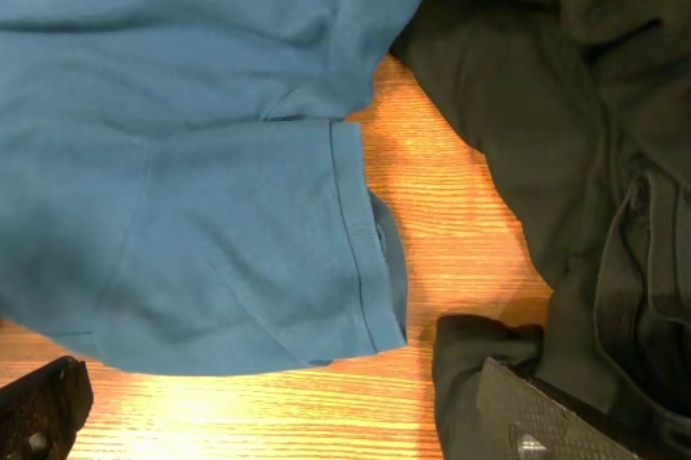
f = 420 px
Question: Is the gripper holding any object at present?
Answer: No, the gripper does not appear to be holding anything between its fingers.

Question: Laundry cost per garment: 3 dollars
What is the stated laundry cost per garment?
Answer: The stated laundry cost is 3 dollars per garment.

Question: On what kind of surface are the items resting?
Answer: They are resting on a surface with a visible wood grain.

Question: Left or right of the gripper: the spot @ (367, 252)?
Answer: right

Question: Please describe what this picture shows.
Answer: The picture shows a blue fabric garment on the left and a dark garment on the right lying on a wood-grain surface, with two dark gripper fingers visible at the lower corners.

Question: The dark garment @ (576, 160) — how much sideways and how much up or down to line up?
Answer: 170 millimeters right; 3 millimeters up

